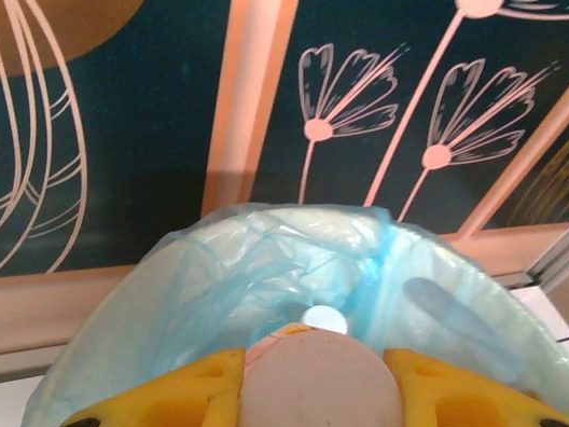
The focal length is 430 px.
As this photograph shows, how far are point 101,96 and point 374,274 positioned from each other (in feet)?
0.706

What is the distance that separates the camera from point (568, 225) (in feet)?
2.181

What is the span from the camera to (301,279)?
277 millimetres

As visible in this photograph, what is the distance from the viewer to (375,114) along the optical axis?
367 millimetres

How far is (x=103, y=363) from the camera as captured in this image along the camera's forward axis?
176mm

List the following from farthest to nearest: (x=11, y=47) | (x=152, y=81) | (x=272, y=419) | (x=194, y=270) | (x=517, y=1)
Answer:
(x=517, y=1) > (x=152, y=81) > (x=11, y=47) > (x=194, y=270) > (x=272, y=419)

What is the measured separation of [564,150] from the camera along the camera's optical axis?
0.496 meters

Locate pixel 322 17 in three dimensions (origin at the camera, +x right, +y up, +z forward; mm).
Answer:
(26, 132, 288)

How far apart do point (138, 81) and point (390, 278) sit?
0.697ft

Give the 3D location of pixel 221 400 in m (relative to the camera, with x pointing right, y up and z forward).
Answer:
(-0.010, -0.031, 0.070)

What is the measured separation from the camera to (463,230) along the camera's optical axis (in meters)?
0.569

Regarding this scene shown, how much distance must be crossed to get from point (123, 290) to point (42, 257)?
232 mm

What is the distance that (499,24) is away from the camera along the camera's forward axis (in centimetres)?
33.2

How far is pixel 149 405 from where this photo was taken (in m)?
0.067

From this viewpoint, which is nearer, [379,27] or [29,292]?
[379,27]

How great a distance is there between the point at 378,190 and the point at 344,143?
0.088m

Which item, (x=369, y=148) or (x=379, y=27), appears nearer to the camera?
(x=379, y=27)

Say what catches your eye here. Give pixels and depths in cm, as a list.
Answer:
- light blue bag (286, 228): 24.7 cm
